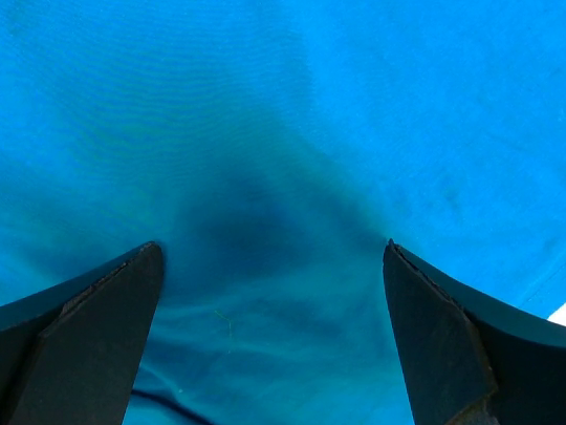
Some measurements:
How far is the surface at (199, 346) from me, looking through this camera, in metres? 0.17 m
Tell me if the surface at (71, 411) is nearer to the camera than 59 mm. no
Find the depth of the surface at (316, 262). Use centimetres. 16 cm
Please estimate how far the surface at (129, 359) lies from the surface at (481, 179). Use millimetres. 143 mm
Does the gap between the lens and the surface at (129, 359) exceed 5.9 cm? yes
